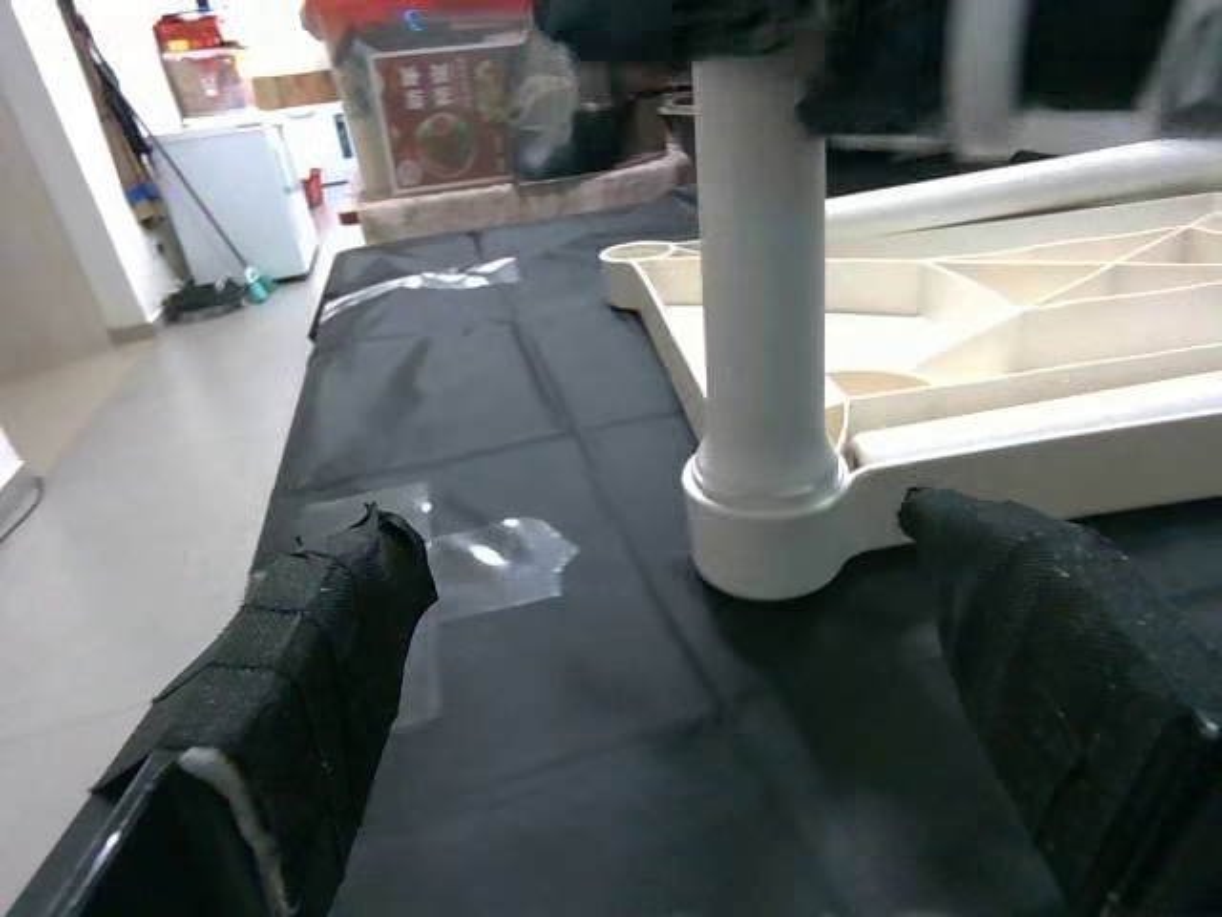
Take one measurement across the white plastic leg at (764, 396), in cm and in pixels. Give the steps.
True size ≈ 15.7 cm
Opposite edges: (764, 58), (764, 598)
Apparent size = 598 - 58 = 540 px
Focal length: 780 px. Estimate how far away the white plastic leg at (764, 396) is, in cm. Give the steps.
Depth = focal length · true size / apparent size = 780 · 15.7 / 540 = 22.7 cm
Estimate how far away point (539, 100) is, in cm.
115.4
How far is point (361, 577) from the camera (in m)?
0.08
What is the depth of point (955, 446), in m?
0.26
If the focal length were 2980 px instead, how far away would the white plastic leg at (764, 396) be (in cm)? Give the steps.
Depth = focal length · true size / apparent size = 2980 · 15.7 / 540 = 86.6 cm
